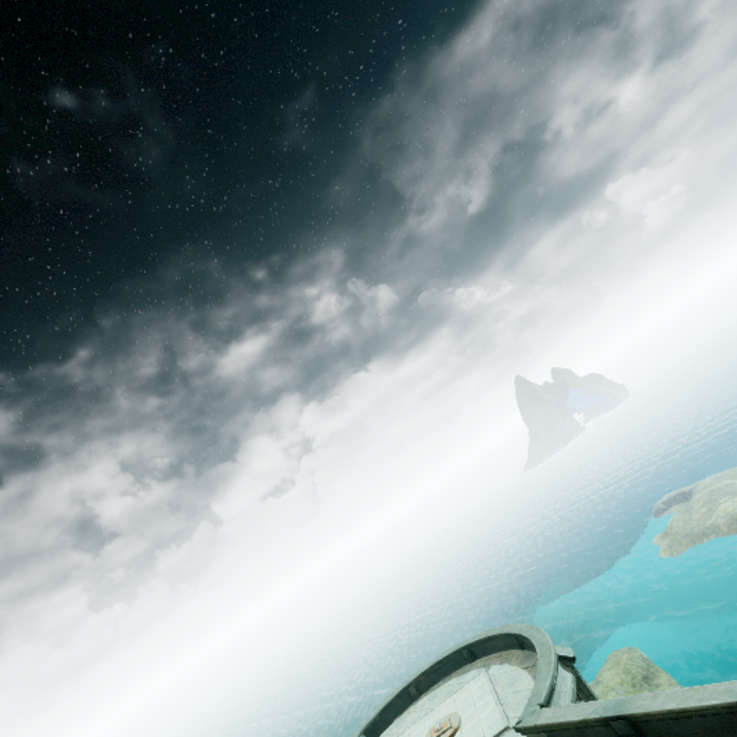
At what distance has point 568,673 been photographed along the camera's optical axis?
1683 cm

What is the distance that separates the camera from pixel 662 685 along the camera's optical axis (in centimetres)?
2486

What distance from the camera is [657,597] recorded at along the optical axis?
42228mm

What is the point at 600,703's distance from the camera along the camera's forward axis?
12.8 metres

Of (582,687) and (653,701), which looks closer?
(653,701)

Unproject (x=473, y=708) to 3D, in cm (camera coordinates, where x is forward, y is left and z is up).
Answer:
(1873, -450, -1481)

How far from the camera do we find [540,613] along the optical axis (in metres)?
55.5

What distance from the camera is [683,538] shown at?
4450 cm

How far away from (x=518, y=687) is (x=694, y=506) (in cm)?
4048

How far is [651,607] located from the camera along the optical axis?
41.7 m

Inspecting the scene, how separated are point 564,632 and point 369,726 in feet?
127

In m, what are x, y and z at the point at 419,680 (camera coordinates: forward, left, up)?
(23.85, -2.75, -17.37)

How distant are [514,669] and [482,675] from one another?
6.66 ft

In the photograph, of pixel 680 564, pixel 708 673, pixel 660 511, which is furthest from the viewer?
pixel 660 511

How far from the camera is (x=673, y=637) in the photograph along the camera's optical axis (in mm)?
34433

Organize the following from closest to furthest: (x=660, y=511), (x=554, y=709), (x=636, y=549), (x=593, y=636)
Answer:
(x=554, y=709) < (x=593, y=636) < (x=636, y=549) < (x=660, y=511)

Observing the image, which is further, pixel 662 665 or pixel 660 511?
pixel 660 511

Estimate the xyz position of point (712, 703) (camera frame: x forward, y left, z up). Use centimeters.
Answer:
(1044, -813, -797)

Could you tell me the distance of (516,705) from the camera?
56.1ft

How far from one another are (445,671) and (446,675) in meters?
0.20

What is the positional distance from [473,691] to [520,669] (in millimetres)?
2564

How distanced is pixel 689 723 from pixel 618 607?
4248 centimetres

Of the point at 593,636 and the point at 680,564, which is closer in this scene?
the point at 680,564
